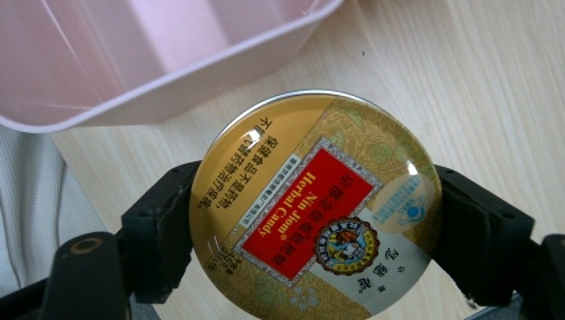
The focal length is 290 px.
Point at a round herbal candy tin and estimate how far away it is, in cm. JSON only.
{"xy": [316, 194], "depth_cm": 6.8}
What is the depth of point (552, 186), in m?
0.279
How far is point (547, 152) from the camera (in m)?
0.274
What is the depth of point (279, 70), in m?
0.240
